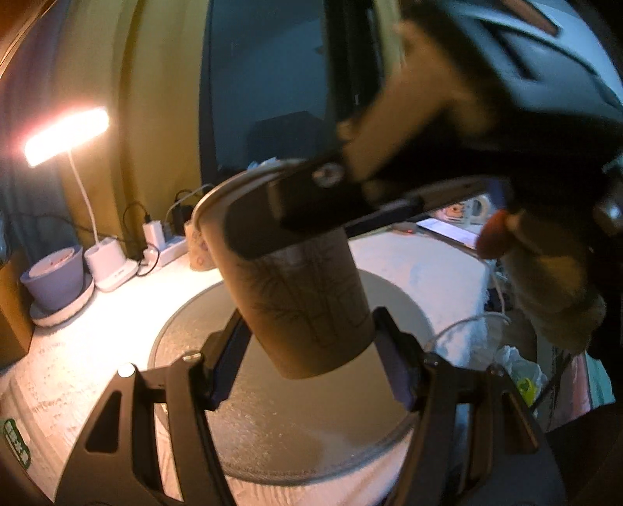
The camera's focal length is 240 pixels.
- Along the viewing direction, how far away is the spot at x=375, y=284?
- about 12.4 in
- How far is the round grey mat @ x=273, y=420 from me, looking through this camera?
- about 5.8 in
- Given the brown paper cup @ x=304, y=296 and the spot at x=293, y=113, return the one closer to the camera.
- the brown paper cup @ x=304, y=296
